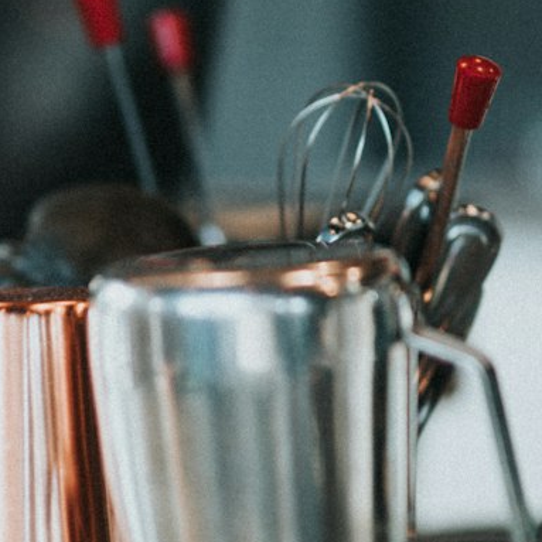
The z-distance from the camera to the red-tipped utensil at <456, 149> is 0.89 m.
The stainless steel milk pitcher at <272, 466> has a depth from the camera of 0.77 m.
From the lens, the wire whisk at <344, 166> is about 0.93 m away.
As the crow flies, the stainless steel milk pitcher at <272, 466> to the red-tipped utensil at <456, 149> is 0.14 m.
